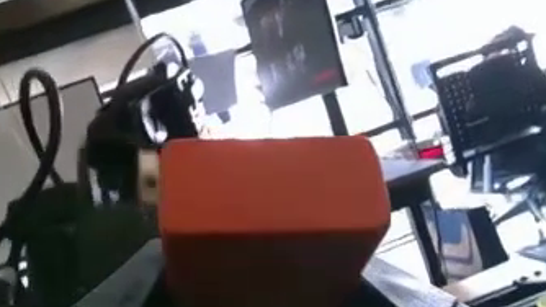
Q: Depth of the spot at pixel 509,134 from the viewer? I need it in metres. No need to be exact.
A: 2.3m.
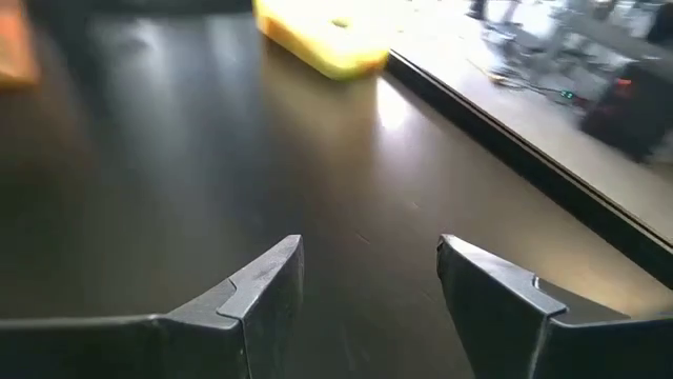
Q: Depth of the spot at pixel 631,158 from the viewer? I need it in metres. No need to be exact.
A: 2.3m.
